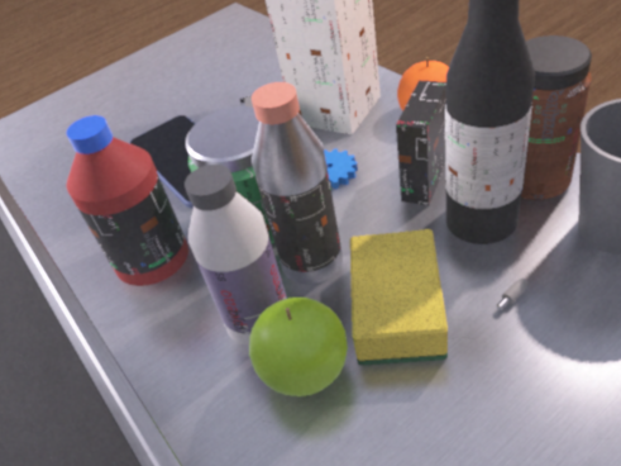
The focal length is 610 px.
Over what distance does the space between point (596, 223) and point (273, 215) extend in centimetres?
24.3

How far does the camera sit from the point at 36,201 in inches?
25.42

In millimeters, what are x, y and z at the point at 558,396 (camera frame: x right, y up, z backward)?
(163, -108, -399)

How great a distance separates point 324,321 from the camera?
0.403m

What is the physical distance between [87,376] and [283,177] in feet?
0.734

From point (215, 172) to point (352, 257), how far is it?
0.132 meters

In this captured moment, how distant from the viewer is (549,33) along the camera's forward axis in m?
2.493

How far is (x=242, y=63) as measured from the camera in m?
0.785

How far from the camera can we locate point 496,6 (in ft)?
1.252

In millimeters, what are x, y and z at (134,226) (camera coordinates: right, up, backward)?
(-139, 5, -488)

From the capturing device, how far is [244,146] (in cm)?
48.1

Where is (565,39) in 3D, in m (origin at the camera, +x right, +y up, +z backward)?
(0.194, 0.146, -0.473)

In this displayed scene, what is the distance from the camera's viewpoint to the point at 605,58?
2.305 metres

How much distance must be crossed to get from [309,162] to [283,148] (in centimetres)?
2.1

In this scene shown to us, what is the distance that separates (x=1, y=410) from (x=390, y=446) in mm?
238

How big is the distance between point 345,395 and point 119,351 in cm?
18.7

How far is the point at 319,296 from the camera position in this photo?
49.2cm

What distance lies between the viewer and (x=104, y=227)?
48.5cm
